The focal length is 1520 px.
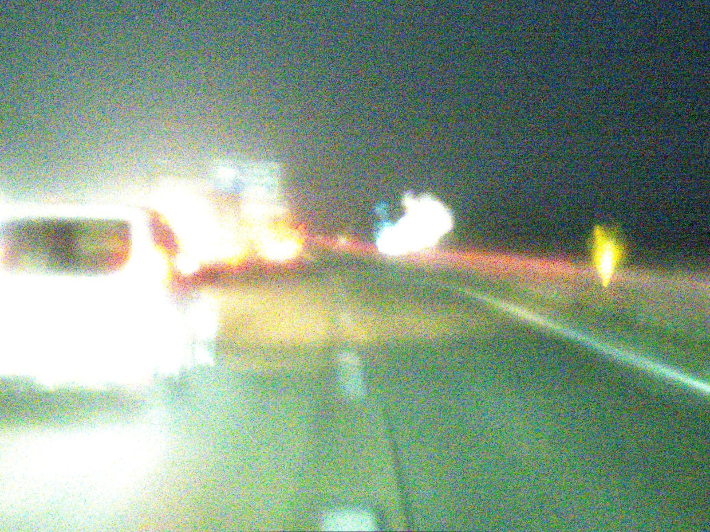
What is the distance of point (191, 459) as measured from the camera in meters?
10.7

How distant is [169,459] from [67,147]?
6840 centimetres

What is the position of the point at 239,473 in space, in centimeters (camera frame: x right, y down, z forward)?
(-72, 129, 956)

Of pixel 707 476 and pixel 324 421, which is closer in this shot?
pixel 707 476

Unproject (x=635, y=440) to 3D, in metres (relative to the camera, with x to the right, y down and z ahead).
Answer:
(2.19, 1.35, 11.85)

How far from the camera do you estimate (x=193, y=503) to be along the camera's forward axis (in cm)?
868

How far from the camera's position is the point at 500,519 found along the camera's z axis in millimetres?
8356

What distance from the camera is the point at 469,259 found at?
77.9m

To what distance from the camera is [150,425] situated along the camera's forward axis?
433 inches

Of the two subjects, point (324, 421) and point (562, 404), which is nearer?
point (324, 421)

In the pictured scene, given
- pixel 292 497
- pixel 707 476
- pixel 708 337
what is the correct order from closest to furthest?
1. pixel 292 497
2. pixel 707 476
3. pixel 708 337

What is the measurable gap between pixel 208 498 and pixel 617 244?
1909 centimetres

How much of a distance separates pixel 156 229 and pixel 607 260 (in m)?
16.0

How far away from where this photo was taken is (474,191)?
77843 mm

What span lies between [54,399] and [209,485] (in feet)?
8.45

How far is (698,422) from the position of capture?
1266cm

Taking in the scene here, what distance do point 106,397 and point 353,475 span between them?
2255 mm

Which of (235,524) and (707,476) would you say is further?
(707,476)

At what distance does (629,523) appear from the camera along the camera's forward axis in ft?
27.1

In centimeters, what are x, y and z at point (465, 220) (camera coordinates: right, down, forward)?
(565, -232, 7773)

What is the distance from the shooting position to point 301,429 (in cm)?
1204

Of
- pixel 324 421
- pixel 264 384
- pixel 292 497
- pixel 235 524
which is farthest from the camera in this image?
pixel 264 384

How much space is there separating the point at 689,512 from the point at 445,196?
69.5 meters
